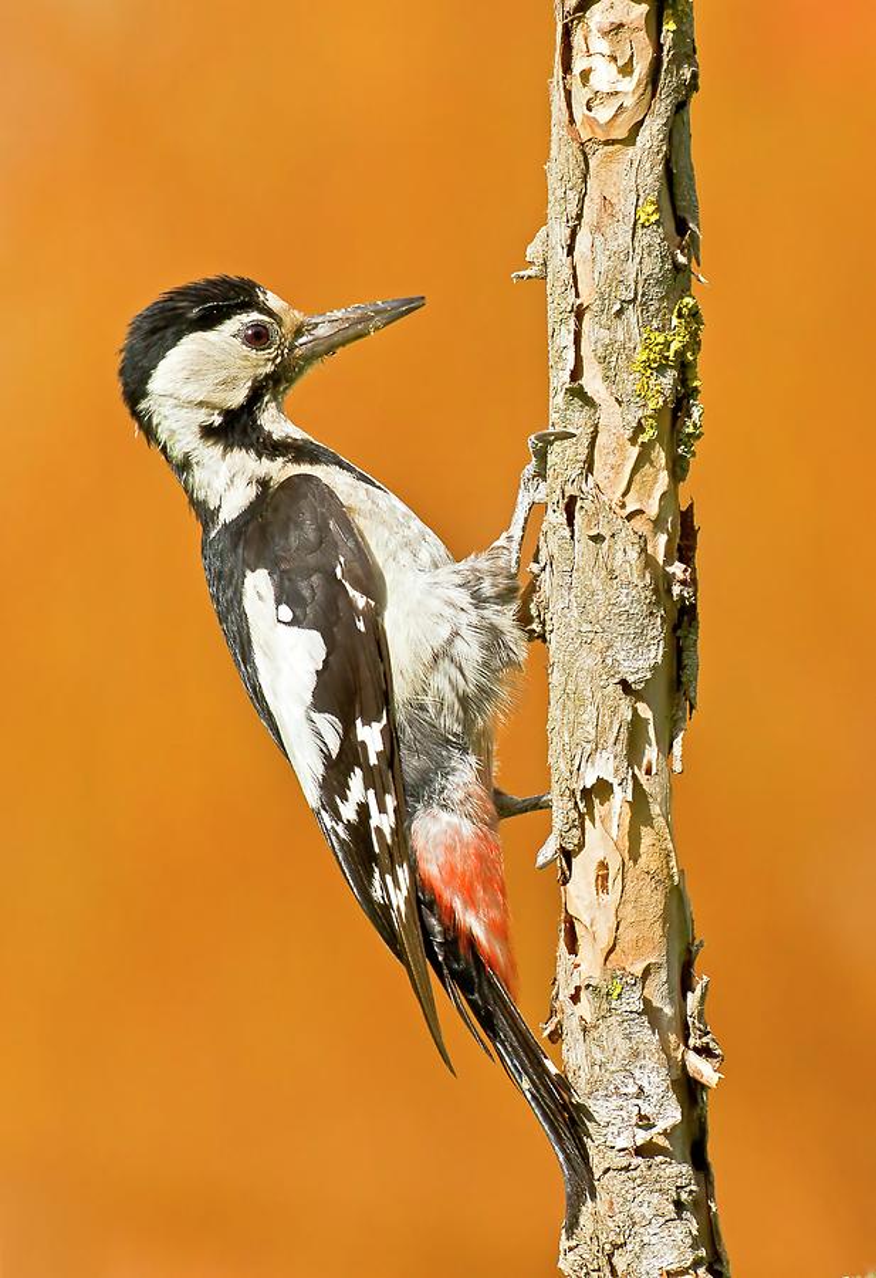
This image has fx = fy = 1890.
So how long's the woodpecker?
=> Roughly 0.210 m
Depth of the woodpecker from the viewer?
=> Roughly 0.395 m
